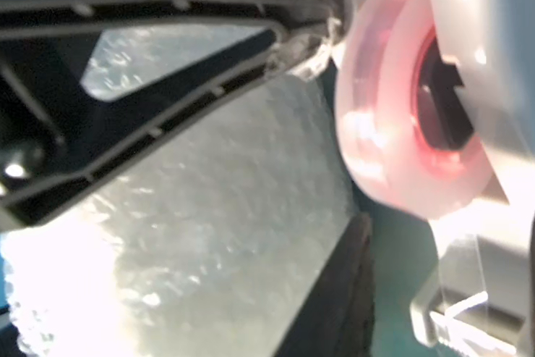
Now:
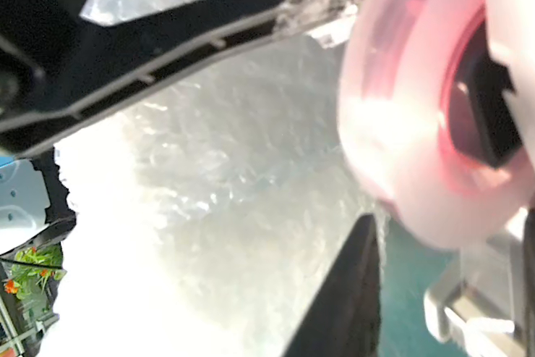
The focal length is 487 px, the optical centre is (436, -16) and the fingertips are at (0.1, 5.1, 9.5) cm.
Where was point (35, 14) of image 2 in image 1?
[61, 86]
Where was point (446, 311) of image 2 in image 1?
[431, 315]
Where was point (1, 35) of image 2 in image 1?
[38, 103]
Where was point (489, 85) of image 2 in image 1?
[444, 84]
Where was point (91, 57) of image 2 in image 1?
[104, 121]
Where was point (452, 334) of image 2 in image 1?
[437, 336]
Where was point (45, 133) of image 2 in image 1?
[57, 201]
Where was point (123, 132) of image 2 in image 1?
[111, 222]
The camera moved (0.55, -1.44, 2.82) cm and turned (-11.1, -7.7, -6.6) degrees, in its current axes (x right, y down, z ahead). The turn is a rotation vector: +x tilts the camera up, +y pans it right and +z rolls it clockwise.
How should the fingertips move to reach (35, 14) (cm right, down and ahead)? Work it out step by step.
Same point in image 1: (61, 86)
Lens distortion: small
Corrected for the turn = (61, 86) rotated by (11.1, 7.7, 6.6) degrees = (157, -50)
Disparity in x = 157 - 35 = 122 px
Pixels from centre = 157 - 436 = -279 px
Depth = (focal length * move right - pixels from centre * move ahead) / disparity = (487 * 0.55 - (-279) * 2.82) / 122 = (267.85 - (-786.78)) / 122 = 1054.63 / 122 = 8.6 cm
Right of the camera = (x - centre x) * depth / focal length = (35 - 436) * 8.6 / 487 = -7.1 cm
Down from the camera = (y - centre y) * depth / focal length = (14 - (-16)) * 8.6 / 487 = 0.5 cm
From the fingertips = (right, down, depth) - fingertips = (-7.1, 0.5, 8.6) - (0.1, 5.1, 9.5) = (-7.2, -4.6, -0.9) cm
If I closed now, would that point be between the fingertips? no
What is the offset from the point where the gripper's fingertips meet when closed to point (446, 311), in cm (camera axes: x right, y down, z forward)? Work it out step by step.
Same point in image 1: (431, 315)
Lens distortion: small
Corrected for the turn = (431, 315) rotated by (11.1, 7.7, 6.6) degrees = (465, 194)
Disparity in y = 194 - 311 = -117 px
Pixels from centre = 194 - (-16) = 210 px
Depth = (focal length * move down - pixels from centre * move ahead) / disparity = (487 * (-1.44) - 210 * 2.82) / (-117) = (-701.28 - 592.2) / (-117) = -1293.48 / (-117) = 11.1 cm
Right of the camera ~ 0.2 cm
Down from the camera ~ 7.0 cm
From the fingertips = (right, down, depth) - fingertips = (0.2, 7.0, 11.1) - (0.1, 5.1, 9.5) = (0.1, 1.9, 1.6) cm
If I closed now, would that point be between the fingertips? no
